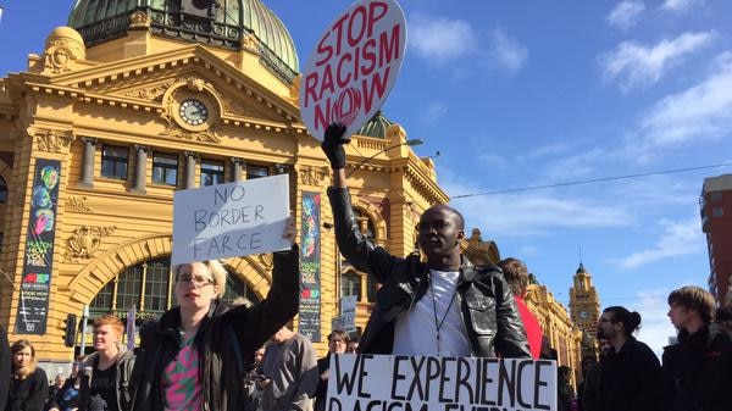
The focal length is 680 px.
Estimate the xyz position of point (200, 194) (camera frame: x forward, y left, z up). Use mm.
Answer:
(3959, 964, 64)

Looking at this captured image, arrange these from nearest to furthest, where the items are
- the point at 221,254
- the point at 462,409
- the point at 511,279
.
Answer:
1. the point at 462,409
2. the point at 221,254
3. the point at 511,279

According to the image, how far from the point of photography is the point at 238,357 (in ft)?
10.8

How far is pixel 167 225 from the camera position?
28547 mm

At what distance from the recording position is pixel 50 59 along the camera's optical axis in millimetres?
27797

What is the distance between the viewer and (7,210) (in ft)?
87.5

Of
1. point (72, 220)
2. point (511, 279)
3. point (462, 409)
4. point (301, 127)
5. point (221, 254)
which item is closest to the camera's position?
point (462, 409)

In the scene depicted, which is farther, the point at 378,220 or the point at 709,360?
the point at 378,220

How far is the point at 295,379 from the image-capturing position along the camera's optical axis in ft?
19.9

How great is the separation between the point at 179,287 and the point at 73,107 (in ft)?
87.9

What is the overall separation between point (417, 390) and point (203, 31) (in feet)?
118

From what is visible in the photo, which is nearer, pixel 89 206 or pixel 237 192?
pixel 237 192

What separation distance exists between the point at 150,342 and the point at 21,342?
13.0ft

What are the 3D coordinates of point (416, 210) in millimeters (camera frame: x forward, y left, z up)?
(36000, -2684, -259)

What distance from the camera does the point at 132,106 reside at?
2842 cm

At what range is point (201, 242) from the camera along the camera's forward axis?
3807 millimetres

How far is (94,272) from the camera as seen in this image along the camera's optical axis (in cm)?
2648

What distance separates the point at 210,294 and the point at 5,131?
93.4 feet

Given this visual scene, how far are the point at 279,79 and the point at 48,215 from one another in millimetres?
16733

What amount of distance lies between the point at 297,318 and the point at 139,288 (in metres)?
6.64

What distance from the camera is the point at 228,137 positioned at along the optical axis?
3041 centimetres

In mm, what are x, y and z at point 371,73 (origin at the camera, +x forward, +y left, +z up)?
(3850, -31, 747)

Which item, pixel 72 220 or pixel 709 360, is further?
pixel 72 220
